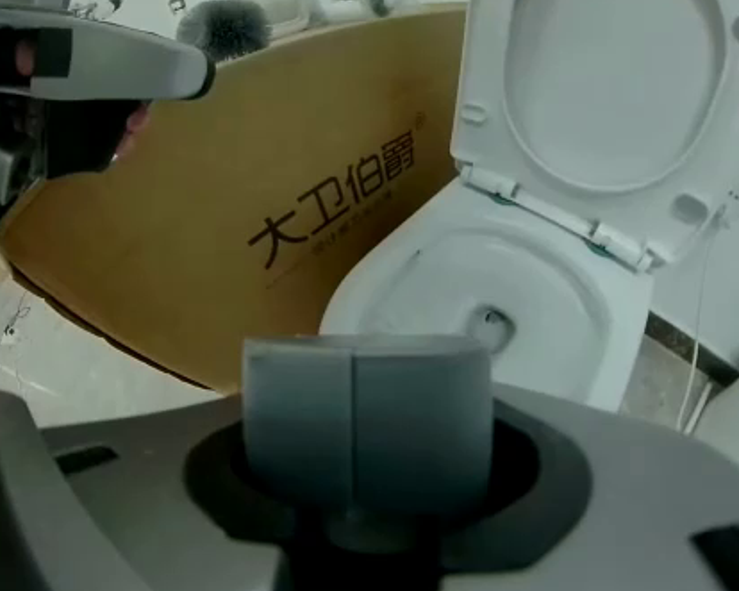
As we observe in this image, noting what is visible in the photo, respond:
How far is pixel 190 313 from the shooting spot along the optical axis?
0.340 metres

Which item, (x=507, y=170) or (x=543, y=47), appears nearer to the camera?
(x=543, y=47)

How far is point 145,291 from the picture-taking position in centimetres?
27.5

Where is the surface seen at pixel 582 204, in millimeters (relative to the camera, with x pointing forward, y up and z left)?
(277, 108, -279)

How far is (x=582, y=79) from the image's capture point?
0.183 meters

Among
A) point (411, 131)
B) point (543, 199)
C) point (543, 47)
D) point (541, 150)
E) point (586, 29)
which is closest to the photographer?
point (586, 29)

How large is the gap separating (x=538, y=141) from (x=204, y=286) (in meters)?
0.477

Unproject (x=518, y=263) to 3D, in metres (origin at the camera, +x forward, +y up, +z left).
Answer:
(0.405, 0.047, -0.245)

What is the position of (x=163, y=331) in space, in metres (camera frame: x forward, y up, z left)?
(0.323, -0.058, 0.277)

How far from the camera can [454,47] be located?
33.6 centimetres

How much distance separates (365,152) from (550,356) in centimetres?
43.2

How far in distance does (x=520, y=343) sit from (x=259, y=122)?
515 millimetres

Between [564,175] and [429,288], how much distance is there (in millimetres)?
264

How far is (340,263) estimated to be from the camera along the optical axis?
1.623 ft

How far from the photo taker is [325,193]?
1.239 ft

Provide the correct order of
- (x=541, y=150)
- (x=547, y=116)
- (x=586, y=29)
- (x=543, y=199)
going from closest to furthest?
(x=586, y=29)
(x=547, y=116)
(x=541, y=150)
(x=543, y=199)

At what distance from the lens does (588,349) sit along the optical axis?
29.5 cm

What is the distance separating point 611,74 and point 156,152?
1.547 feet

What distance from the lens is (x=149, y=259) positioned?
257mm

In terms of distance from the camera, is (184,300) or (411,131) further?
(411,131)

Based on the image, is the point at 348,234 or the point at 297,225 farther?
the point at 348,234

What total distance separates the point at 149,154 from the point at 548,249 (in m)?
0.498

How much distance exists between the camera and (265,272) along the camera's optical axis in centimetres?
38.8
